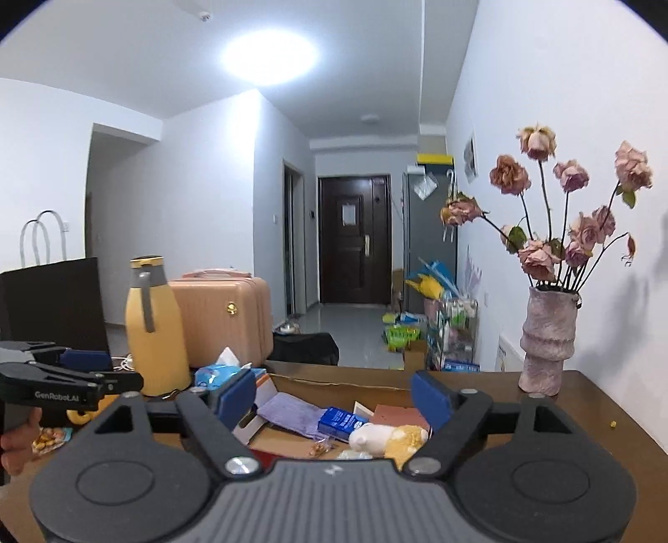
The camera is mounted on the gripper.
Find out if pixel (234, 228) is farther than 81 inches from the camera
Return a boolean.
true
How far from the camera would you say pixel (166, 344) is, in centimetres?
60.4 centimetres
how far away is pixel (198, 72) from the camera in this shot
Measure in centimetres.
206.4 centimetres
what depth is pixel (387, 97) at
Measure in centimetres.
288.4 centimetres
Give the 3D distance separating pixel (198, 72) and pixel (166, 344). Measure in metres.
2.777 metres
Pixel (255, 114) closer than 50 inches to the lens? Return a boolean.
false
